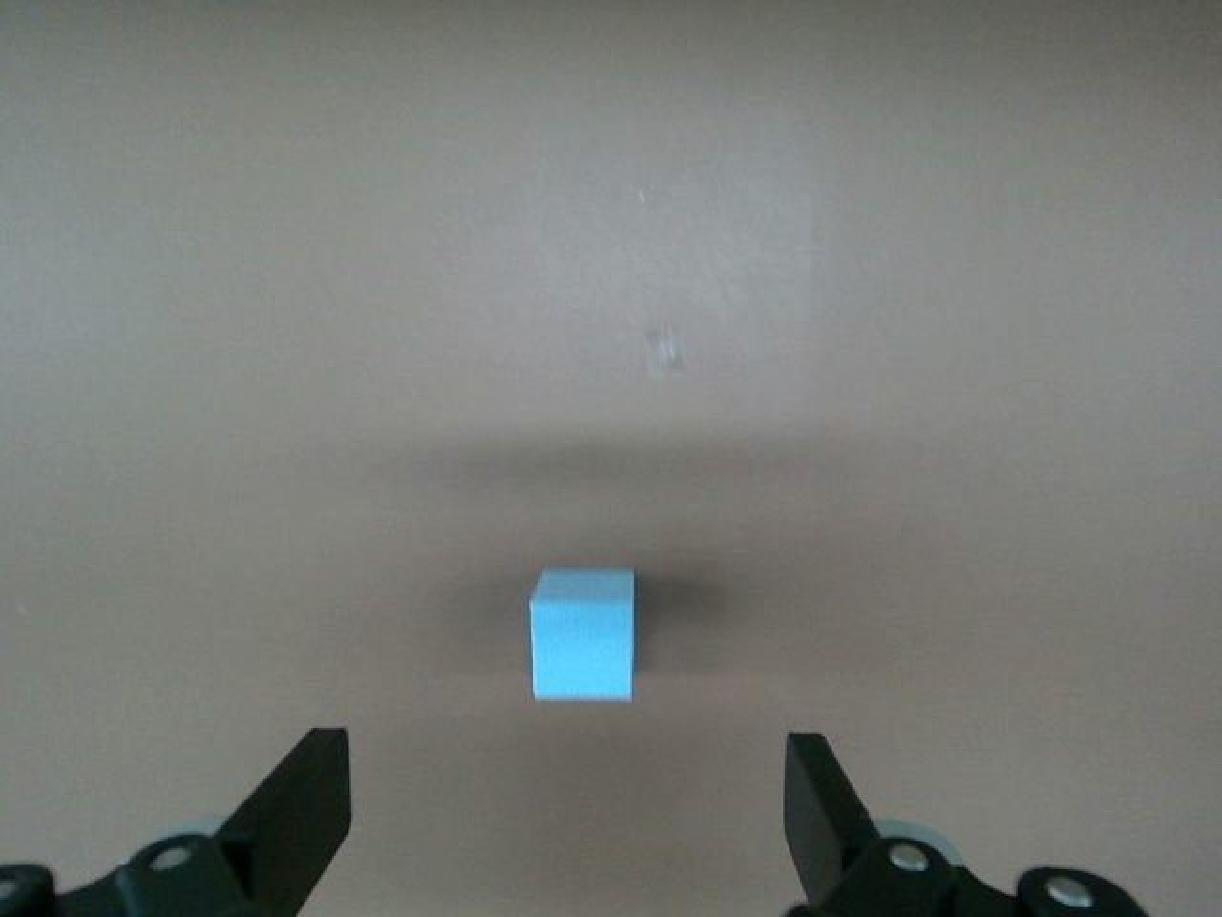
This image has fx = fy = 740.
Question: Could you estimate how far the block is from the camera, in m?
Answer: 0.429 m.

Question: Confirm or deny: the block is wider than 0.1 m. True or false?
Answer: False.

